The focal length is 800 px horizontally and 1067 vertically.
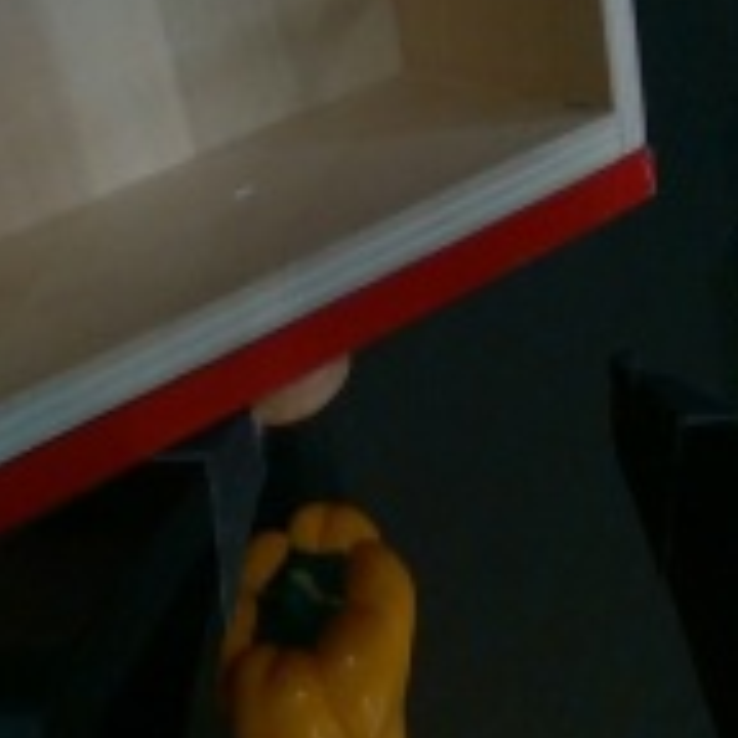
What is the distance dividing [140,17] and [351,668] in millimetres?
115

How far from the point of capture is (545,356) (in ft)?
0.750

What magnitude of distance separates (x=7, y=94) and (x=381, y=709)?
12.8 cm

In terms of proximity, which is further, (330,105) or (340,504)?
(340,504)

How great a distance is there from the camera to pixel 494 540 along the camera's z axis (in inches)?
9.27

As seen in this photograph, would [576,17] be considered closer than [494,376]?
Yes

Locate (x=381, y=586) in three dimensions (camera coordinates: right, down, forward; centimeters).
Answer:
(0.3, 3.8, 18.8)

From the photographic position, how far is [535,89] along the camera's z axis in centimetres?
13.5

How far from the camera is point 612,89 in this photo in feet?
0.381

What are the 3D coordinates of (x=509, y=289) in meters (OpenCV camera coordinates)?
(0.039, -0.017, 0.220)

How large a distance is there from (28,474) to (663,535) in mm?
94

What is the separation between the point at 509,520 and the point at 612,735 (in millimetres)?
78

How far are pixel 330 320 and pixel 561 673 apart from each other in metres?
0.181

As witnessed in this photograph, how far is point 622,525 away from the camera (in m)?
0.252

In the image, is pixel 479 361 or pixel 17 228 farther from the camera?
pixel 479 361

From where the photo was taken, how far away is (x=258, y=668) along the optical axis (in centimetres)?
18.2

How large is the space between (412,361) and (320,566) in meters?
0.049

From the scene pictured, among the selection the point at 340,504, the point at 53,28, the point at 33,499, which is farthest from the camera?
the point at 340,504

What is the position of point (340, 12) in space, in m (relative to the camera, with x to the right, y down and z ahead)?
(-0.006, -0.060, 0.176)

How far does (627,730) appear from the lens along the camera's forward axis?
0.271 meters

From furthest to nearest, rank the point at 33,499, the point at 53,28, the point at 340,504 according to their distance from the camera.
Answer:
the point at 340,504, the point at 53,28, the point at 33,499

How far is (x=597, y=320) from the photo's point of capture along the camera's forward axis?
9.15 inches

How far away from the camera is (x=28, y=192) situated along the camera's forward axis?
163mm
